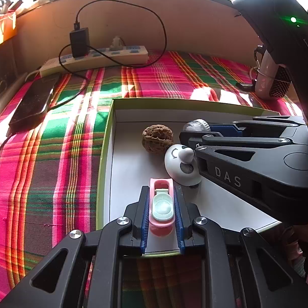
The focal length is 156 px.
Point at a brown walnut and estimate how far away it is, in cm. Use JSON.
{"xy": [157, 138], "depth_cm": 14.2}
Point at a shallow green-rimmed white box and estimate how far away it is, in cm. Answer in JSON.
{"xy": [107, 141], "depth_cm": 13.4}
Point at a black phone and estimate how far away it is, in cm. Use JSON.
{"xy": [31, 103], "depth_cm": 18.0}
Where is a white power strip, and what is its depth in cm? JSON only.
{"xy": [95, 60], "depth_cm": 26.9}
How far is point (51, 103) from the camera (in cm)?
19.9
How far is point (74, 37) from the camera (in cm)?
22.9
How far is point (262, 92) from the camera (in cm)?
26.6
